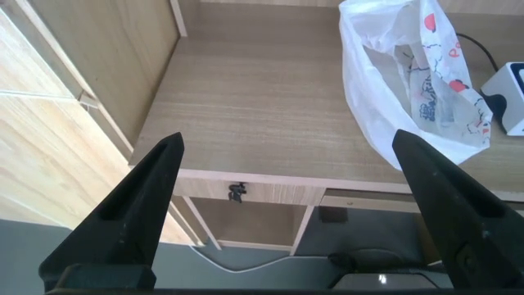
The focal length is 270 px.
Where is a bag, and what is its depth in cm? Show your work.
Position in the image: (412, 94)
Edge pixels: (349, 106), (462, 54)
Size in pixels = sqrt((462 - 349)^2 + (106 - 54)^2) = 124 px
Real size: about 21.8 cm
Depth = focal length * real size / size in pixels = 270 * 21.8 / 124 = 47.5 cm
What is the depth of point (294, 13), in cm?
63.7
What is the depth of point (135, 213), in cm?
8.4
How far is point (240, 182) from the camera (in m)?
0.447
